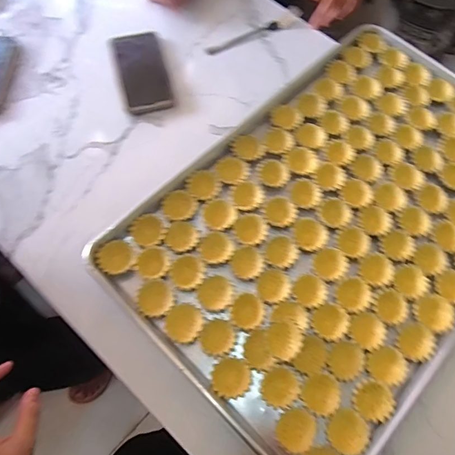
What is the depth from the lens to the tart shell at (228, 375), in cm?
43.8
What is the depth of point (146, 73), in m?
0.611
